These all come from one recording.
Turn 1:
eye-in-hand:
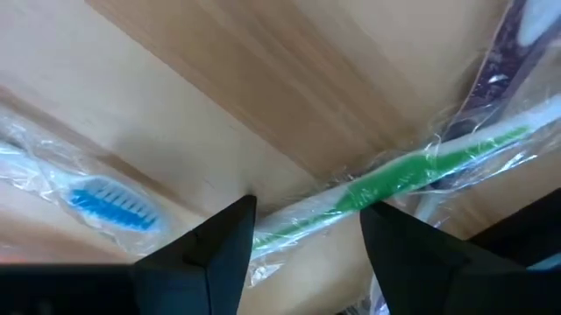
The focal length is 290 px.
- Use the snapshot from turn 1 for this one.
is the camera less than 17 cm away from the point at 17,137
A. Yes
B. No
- A.
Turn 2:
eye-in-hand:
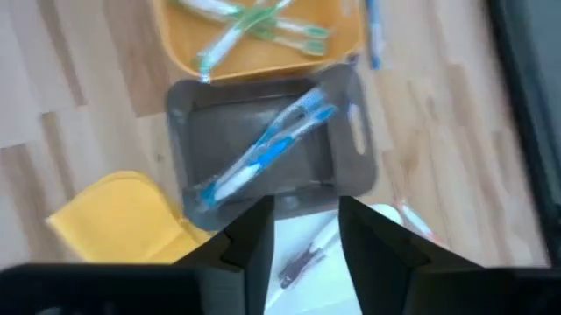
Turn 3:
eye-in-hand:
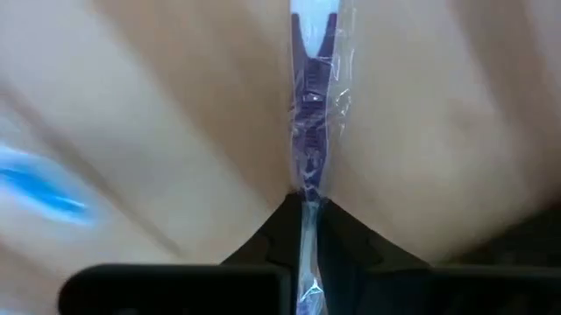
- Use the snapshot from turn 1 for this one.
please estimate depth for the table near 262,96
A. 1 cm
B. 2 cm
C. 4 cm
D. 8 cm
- D.
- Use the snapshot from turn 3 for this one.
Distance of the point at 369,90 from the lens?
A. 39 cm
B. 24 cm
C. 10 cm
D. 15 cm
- C.
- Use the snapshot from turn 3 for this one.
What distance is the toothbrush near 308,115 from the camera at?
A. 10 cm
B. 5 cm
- A.
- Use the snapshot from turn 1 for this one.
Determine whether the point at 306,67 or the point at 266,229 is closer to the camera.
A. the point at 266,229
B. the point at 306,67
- B.
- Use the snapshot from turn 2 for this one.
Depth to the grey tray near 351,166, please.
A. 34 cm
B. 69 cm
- A.
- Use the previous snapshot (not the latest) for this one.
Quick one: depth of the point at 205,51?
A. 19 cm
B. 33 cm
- B.
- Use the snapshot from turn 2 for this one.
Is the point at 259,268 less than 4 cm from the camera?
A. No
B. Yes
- A.
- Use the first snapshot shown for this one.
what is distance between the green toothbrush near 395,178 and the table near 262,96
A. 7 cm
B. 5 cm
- B.
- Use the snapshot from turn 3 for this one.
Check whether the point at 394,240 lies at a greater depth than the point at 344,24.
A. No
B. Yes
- B.
